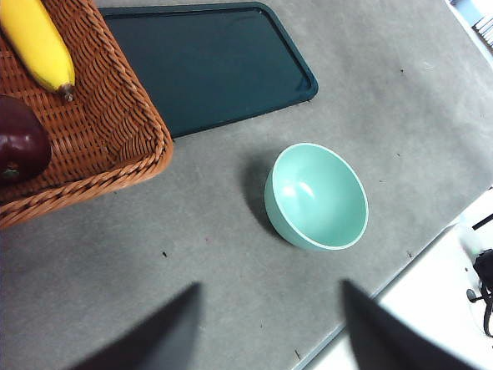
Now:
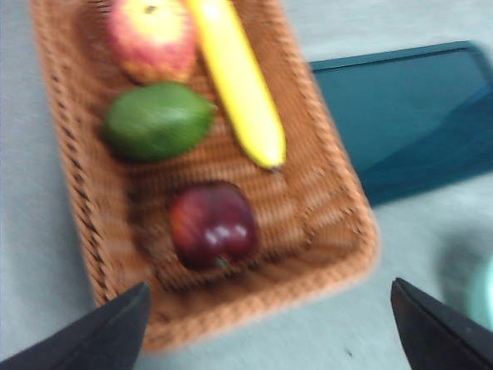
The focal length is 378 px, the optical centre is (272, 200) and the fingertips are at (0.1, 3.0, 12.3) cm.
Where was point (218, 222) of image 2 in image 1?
out of view
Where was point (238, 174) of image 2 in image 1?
[31, 104]
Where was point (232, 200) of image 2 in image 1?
[16, 110]
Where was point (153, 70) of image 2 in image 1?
out of view
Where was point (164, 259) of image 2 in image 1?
out of view
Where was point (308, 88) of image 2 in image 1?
[92, 16]
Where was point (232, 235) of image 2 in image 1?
[15, 142]
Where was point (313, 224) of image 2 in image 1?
[113, 143]
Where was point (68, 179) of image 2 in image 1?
out of view
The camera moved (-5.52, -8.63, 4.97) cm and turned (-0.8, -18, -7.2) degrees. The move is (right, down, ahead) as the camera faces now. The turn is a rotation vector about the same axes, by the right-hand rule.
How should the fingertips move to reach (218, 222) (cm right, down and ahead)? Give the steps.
In image 1: out of view, so can't triangulate
Depth ≈ 25.4 cm
Right of the camera = (x - centre x) × depth / focal length = (218 - 272) × 25.4 / 378 = -3.6 cm
Down from the camera = (y - centre y) × depth / focal length = (222 - 200) × 25.4 / 378 = 1.5 cm
From the fingertips = (right, down, depth) - fingertips = (-3.6, 1.5, 25.4) - (0.1, 3.0, 12.3) = (-3.7, -1.5, 13.1) cm
Would closing now pinch that exact spot? no
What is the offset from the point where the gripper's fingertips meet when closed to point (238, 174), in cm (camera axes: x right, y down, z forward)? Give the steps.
In image 1: (31, 104)
Lens distortion: small
With the camera's turn undone = (31, 104) rotated by (0.8, 18, 7.2) degrees = (185, 92)
Disparity in y = 92 - 174 = -82 px
Pixels from centre = 92 - 200 = -108 px
Depth = (focal length × move down - pixels from centre × move ahead) / disparity = (378 × (-8.63) - (-108) × 4.97) / (-82) = (-3262.14 - (-536.76)) / (-82) = -2725.38 / (-82) = 33.2 cm
Right of the camera = (x - centre x) × depth / focal length = (238 - 272) × 33.2 / 378 = -3.0 cm
Down from the camera = (y - centre y) × depth / focal length = (174 - 200) × 33.2 / 378 = -2.3 cm
From the fingertips = (right, down, depth) - fingertips = (-3.0, -2.3, 33.2) - (0.1, 3.0, 12.3) = (-3.1, -5.3, 20.9) cm
Would closing now pinch that exact spot? no
